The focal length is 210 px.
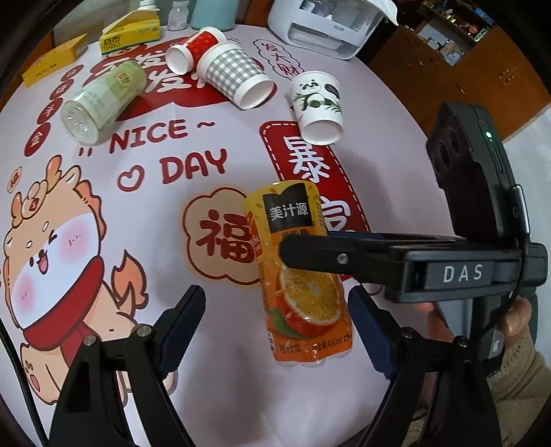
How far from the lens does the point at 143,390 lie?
0.042 m

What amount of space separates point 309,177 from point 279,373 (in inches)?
8.05

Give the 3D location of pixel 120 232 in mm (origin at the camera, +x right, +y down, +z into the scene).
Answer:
(-133, 0, 148)

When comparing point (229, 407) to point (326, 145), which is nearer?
point (229, 407)

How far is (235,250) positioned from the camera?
0.179 metres

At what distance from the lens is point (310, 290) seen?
12.7 centimetres

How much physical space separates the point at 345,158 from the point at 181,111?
0.735 feet

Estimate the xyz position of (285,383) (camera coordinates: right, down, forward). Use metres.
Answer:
(0.010, 0.133, 0.153)

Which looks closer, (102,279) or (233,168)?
(102,279)

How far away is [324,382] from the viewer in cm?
16.4

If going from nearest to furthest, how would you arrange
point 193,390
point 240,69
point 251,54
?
point 193,390, point 240,69, point 251,54

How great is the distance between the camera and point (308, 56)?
1.252 feet

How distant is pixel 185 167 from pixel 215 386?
7.92 inches

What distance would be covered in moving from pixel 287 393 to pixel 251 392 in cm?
3.3

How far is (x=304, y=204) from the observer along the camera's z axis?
0.461 ft

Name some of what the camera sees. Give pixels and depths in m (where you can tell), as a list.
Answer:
- clear green-label bottle (103,100)
- panda paper cup (318,106): 0.208 m
- checked paper cup (234,77): 0.193 m
- red paper cup (193,51)
- white appliance (330,24)

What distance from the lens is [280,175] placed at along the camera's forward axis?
22.1cm

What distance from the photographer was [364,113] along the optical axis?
347mm
